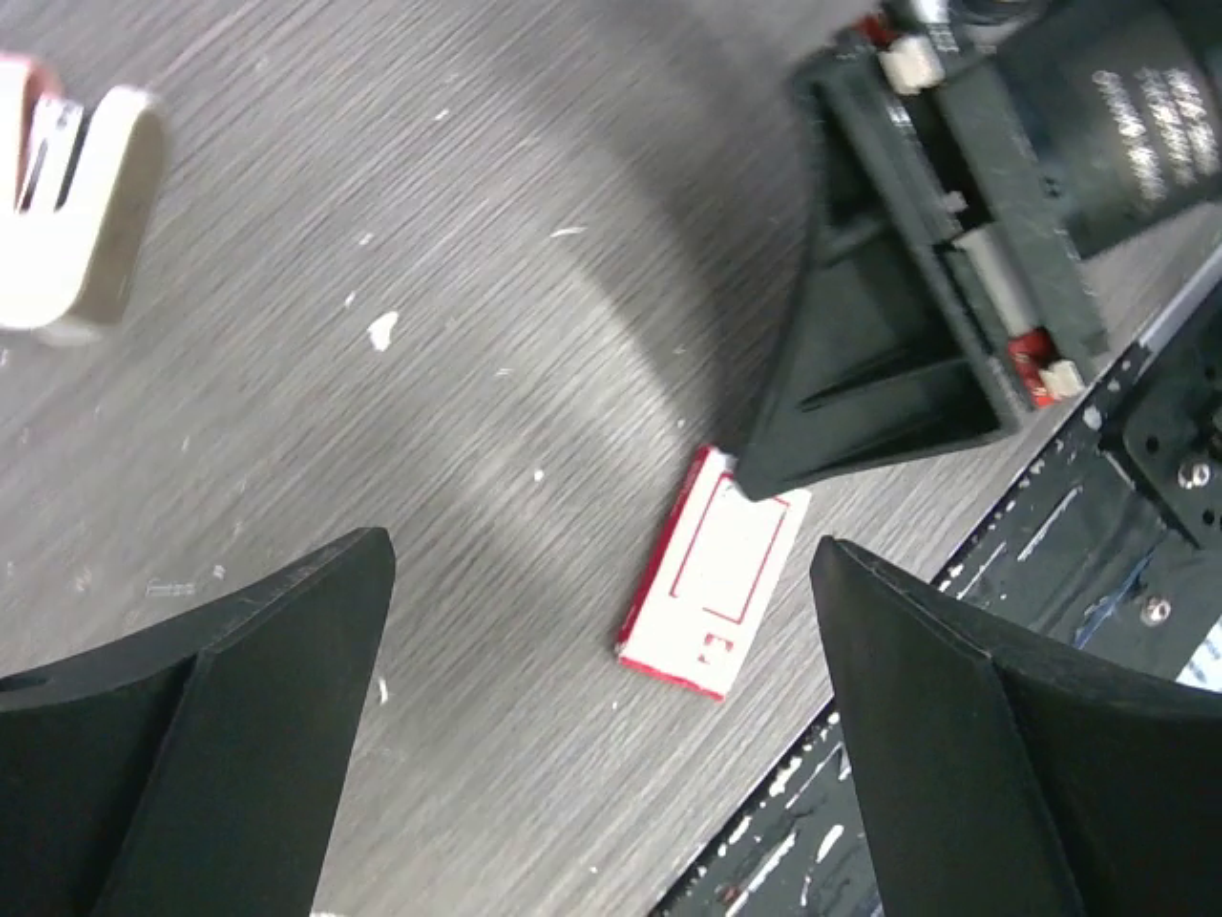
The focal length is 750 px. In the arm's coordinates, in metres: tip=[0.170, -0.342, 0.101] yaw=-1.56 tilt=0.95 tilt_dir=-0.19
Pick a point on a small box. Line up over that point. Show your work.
Small box: pixel (722, 549)
Going straight down, the gripper lands at: (530, 526)
Offset right in the image ≈ 0.060 m
Offset up in the image ≈ -0.008 m
Image right, in the arm's axes = (cos(yaw), sin(yaw)) = (cos(-1.56), sin(-1.56)) = (0.011, -1.000)
Image up, in the arm's axes = (-sin(yaw), cos(yaw)) = (1.000, 0.011)
Move = offset right × image right + offset up × image up = 0.060 × (0.011, -1.000) + (-0.008) × (1.000, 0.011) = (-0.007, -0.060) m
New position = tip + move = (0.170, -0.342) + (-0.007, -0.060) = (0.163, -0.402) m
Length of the move = √((-0.007)² + (-0.060)²) = 0.060 m
Lined up before the move (within 0.02 m)? 0.060 ≥ 0.02, so no
